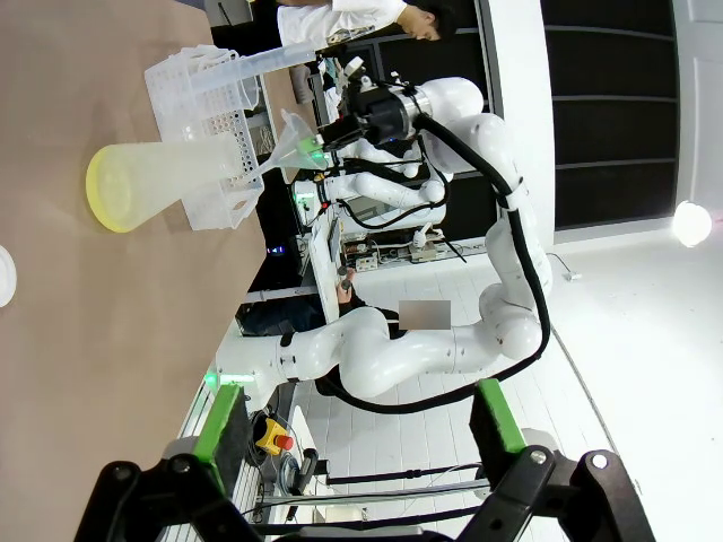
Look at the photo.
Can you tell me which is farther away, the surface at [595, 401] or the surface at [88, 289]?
The surface at [595, 401].
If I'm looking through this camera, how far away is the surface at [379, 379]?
79 cm.
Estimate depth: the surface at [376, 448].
276 cm.
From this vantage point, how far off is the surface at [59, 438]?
27 cm.
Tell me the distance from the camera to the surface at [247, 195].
73 cm.
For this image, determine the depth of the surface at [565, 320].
342 cm.
